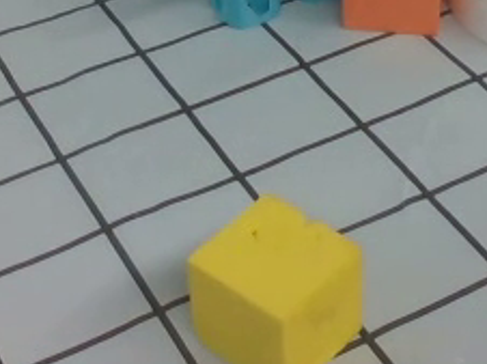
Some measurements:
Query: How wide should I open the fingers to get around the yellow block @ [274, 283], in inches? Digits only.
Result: 2.0
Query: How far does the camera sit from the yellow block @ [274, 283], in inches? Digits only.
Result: 13.7
